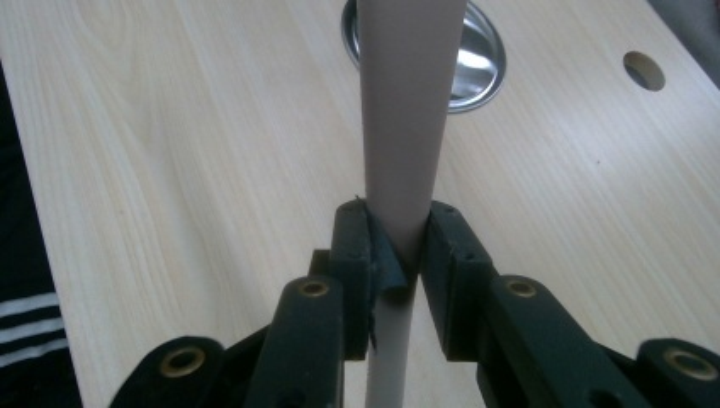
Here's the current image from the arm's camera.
Q: the depth at the spot at <26, 79>, in cm? Reply in plain English.
A: The spot at <26, 79> appears at a camera distance of 23.0 centimeters.
Q: How far away does the spot at <170, 216> sit from the point where this was shot, in cm? Reply in plain English.
A: Relative to the camera, the spot at <170, 216> sits at a depth of 22.0 centimeters.
Q: What's the depth of the spot at <669, 177> in this frame, in cm? Reply in plain English.
A: The range from the camera to the spot at <669, 177> is 32.8 centimeters.
Q: Find the distance between the spot at <585, 240> and the spot at <26, 79>. Measure in cm. Reply in plain English.
A: The real-world distance between the spot at <585, 240> and the spot at <26, 79> is approximately 40.0 centimeters.
Q: Next, the distance between the pale handle near <405, 119> and the spot at <102, 215>. Measure in cm. Reply in plain English.
A: The direct distance between the pale handle near <405, 119> and the spot at <102, 215> works out to 21.4 centimeters.
Q: closer one? the pale handle near <405, 119> / the spot at <581, 164>
Reply in plain English.
A: Between the pale handle near <405, 119> and the spot at <581, 164>, the lens is nearest to the pale handle near <405, 119>.
Q: From where this photo was taken, how far away is the spot at <585, 240>, in cm? Reply in plain English.
A: From the viewpoint of this photo, the spot at <585, 240> is 28.3 centimeters away.
Q: How much distance lies between the spot at <669, 177> and the spot at <581, 164>, point to point, in cm? Reply in plain English.
A: Measured in 3D, the distance from the spot at <669, 177> to the spot at <581, 164> is 9.3 centimeters.
